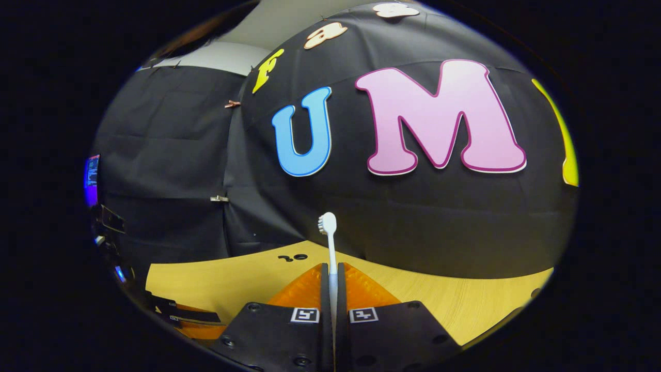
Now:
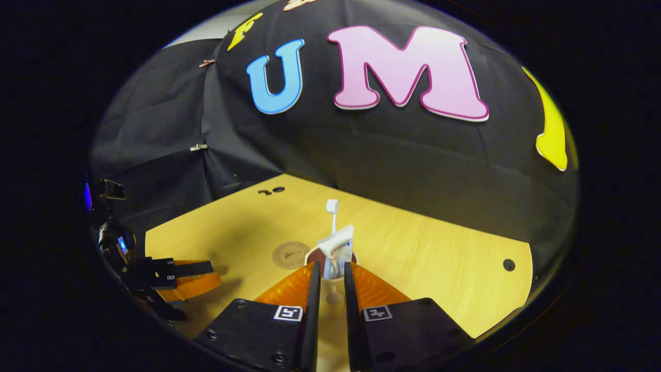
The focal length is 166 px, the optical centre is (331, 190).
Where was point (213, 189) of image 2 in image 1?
[230, 246]
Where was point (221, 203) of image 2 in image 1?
[238, 261]
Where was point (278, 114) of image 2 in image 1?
[304, 177]
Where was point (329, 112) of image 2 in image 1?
[361, 178]
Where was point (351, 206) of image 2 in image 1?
[383, 276]
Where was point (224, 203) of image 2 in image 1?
[241, 261]
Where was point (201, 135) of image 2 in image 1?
[222, 187]
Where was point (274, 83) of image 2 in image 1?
[300, 141]
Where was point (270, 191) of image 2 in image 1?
[292, 257]
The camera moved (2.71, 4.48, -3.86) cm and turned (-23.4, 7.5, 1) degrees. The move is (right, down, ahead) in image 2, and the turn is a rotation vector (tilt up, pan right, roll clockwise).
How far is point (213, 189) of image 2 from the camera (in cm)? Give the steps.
Same point in image 1: (230, 246)
Lens distortion: too large to triangulate
Depth by eye ≈ 83.9 cm
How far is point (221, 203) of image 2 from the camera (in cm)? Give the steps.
Same point in image 1: (238, 261)
Lens distortion: too large to triangulate
Depth by eye ≈ 57.8 cm
